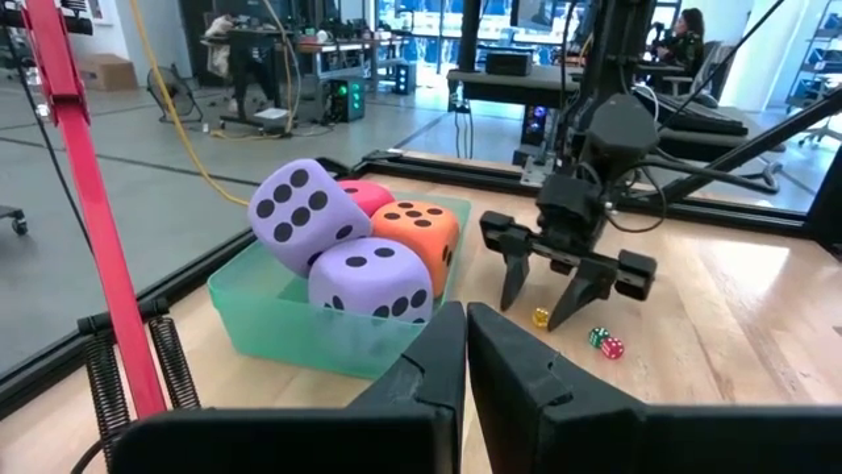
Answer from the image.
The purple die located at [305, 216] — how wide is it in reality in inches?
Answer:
3.0 inches.
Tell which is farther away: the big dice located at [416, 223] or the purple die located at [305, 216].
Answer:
The big dice.
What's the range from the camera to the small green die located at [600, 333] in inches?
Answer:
15.7 inches.
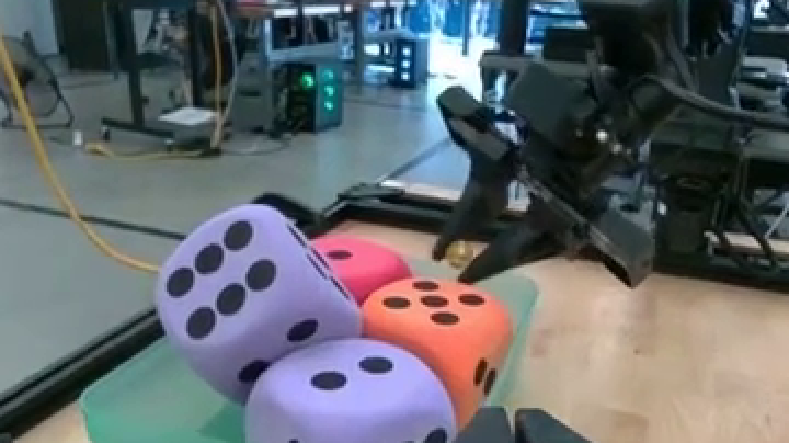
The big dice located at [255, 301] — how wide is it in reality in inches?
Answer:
3.2 inches.
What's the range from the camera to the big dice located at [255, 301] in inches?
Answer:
13.7 inches.
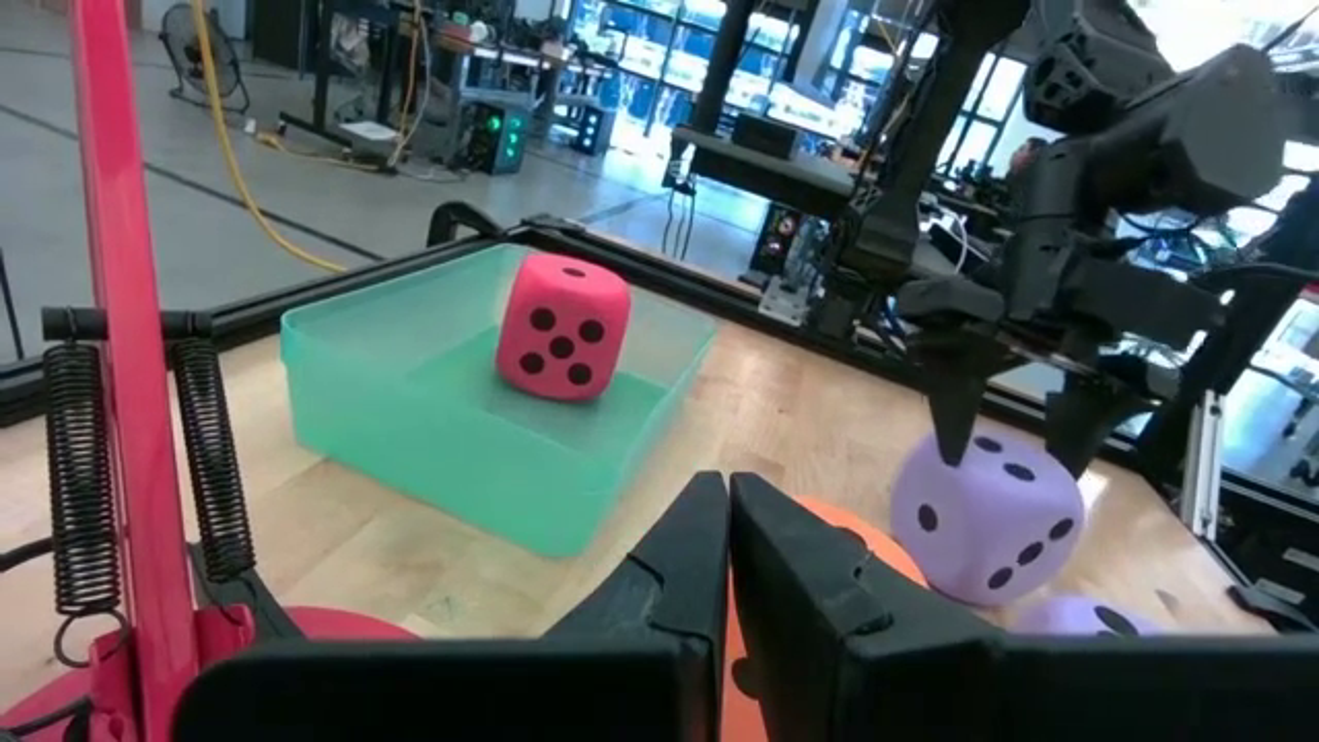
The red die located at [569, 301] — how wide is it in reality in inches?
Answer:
3.1 inches.
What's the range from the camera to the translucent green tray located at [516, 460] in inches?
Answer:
12.2 inches.
